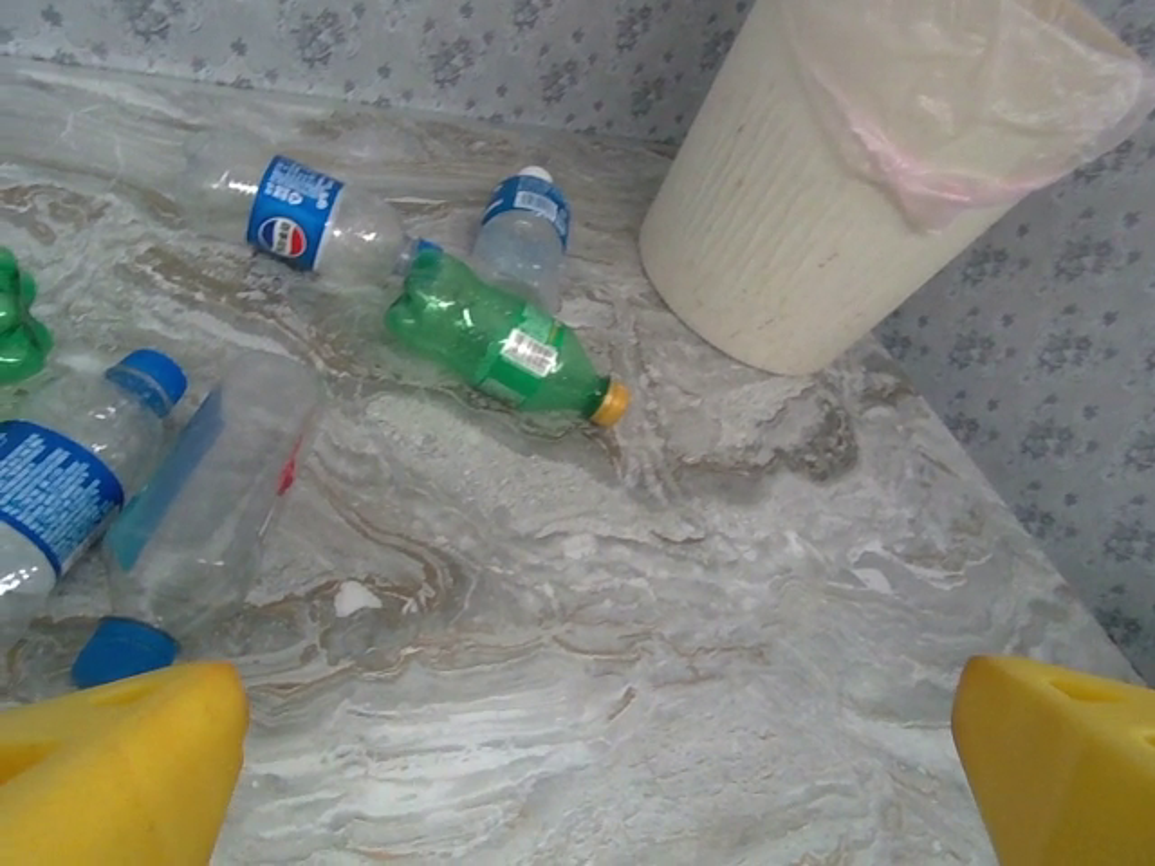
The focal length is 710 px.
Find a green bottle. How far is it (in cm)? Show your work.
Pixel: (508, 347)
Endpoints: (405, 285), (619, 418)
Size in pixels = √((619 - 405)² + (418 - 285)²) = 252 px
Physical size ≈ 15.8 cm
Distance from the camera = focal length × physical size / size in pixels = 710 × 15.8 / 252 = 44.5 cm
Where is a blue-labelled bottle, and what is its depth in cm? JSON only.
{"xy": [82, 442], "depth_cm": 28.1}
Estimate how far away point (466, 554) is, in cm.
38.6
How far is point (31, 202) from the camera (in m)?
0.399
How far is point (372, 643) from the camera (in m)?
0.336
